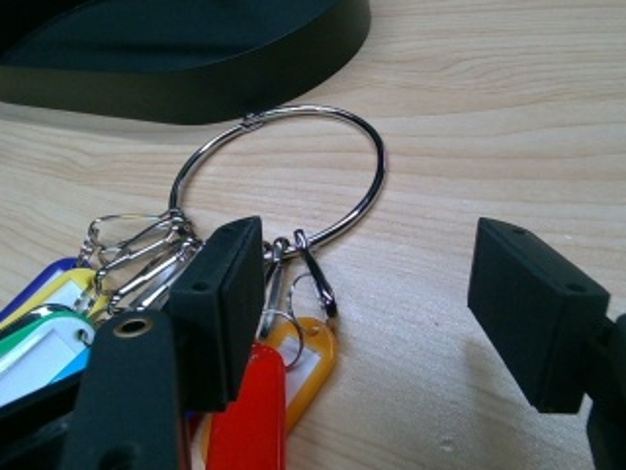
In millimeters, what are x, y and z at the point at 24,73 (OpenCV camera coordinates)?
(-158, -89, 240)

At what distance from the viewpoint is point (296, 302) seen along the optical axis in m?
0.14

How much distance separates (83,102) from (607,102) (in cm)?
25.4

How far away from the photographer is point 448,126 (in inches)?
6.69

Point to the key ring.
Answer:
(282,177)

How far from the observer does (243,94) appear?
0.20 metres

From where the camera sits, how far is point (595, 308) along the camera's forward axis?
6.1 cm

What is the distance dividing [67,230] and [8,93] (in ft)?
0.47

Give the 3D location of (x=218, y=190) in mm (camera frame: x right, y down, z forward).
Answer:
(-39, -18, 180)

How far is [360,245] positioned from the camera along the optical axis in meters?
0.14

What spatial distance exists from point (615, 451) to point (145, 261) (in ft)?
0.50

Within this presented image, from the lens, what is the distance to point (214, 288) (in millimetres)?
70

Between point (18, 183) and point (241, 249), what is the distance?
0.19 meters

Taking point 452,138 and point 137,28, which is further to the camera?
point 137,28

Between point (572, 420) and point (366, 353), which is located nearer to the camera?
point (572, 420)

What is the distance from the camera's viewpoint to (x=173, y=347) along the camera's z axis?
0.06 metres

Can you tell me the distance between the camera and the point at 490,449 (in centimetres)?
9.9

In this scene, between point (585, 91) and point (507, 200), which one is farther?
point (585, 91)
